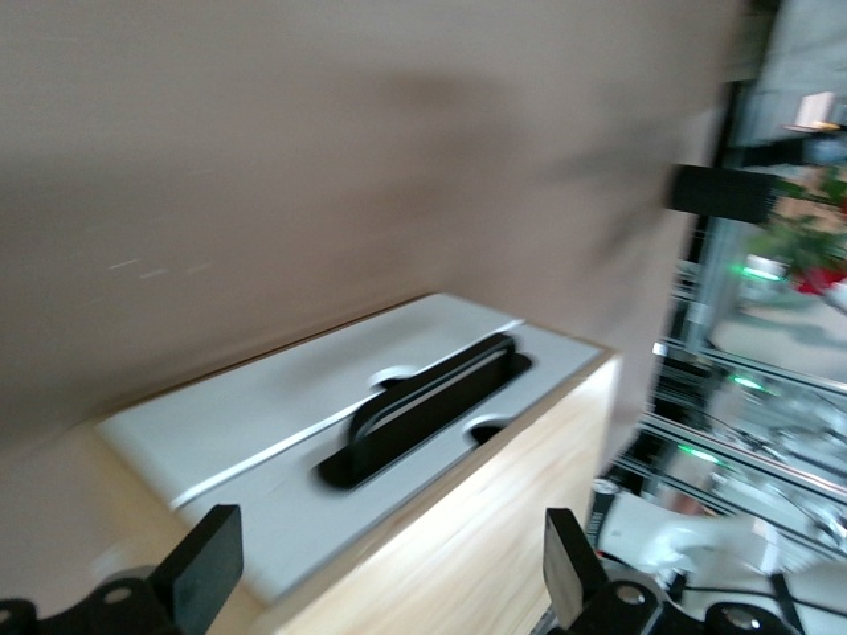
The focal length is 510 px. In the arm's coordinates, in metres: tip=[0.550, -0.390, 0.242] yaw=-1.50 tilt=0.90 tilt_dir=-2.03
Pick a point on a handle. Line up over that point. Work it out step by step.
Handle: at (430, 404)
Going straight down, the gripper lands at: (116, 303)
Offset right in the picture ≈ 0.114 m
Offset up in the picture ≈ -0.064 m
Picture right, in the arm's axes = (cos(yaw), sin(yaw)) = (cos(-1.50), sin(-1.50)) = (0.071, -0.997)
Picture up, in the arm's axes = (-sin(yaw), cos(yaw)) = (0.997, 0.071)
Move = offset right × picture right + offset up × picture up = 0.114 × (0.071, -0.997) + (-0.064) × (0.997, 0.071) = (-0.056, -0.118) m
Goal = tip + move = (0.550, -0.390) + (-0.056, -0.118) = (0.494, -0.508) m
Distance to move = √((-0.056)² + (-0.118)²) = 0.131 m
Already lined up (within 0.02 m)? 0.131 ≥ 0.02, so no
